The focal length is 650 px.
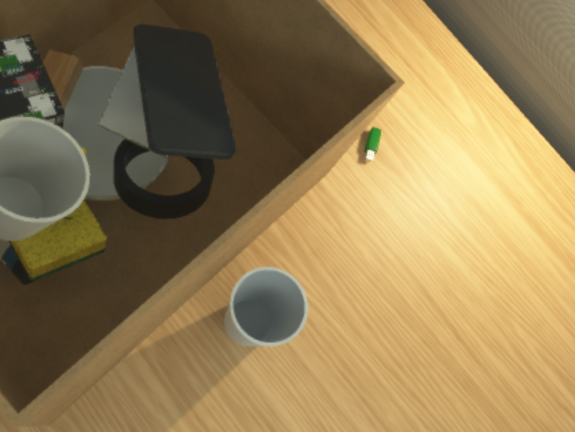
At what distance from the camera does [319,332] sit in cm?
70.3

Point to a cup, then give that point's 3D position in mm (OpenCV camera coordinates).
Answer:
(266,308), at (-23, 99, 690)

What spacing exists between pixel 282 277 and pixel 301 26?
23.1 cm

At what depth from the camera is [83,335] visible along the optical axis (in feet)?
2.09

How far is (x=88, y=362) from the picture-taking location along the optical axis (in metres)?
0.43

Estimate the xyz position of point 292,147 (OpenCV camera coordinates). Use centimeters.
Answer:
(0.5, -7.9, 75.9)

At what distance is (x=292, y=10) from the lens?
595 mm

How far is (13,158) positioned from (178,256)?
224 mm

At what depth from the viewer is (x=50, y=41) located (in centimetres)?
67.4

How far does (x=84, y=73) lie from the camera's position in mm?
671

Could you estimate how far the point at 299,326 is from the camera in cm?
59.5

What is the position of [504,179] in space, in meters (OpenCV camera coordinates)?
(0.268, -0.045, 0.822)

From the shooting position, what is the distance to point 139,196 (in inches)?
23.15
